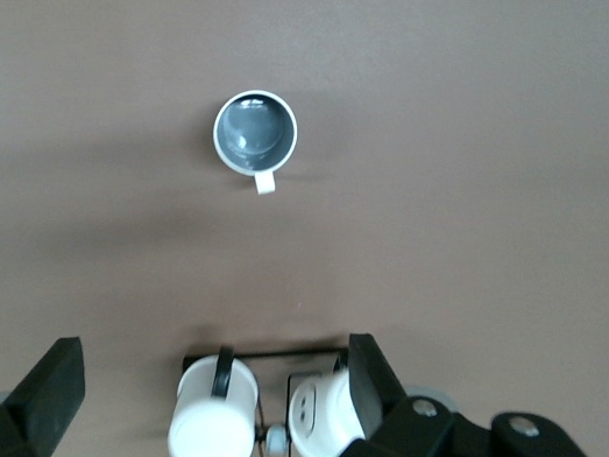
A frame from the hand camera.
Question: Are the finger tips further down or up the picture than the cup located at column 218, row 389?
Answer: In the picture, the finger tips appear further up.

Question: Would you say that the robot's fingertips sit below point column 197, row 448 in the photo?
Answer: No.

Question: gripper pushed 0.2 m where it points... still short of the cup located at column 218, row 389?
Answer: yes

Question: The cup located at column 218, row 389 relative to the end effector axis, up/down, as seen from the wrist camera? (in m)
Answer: Jog 0.192 m down.

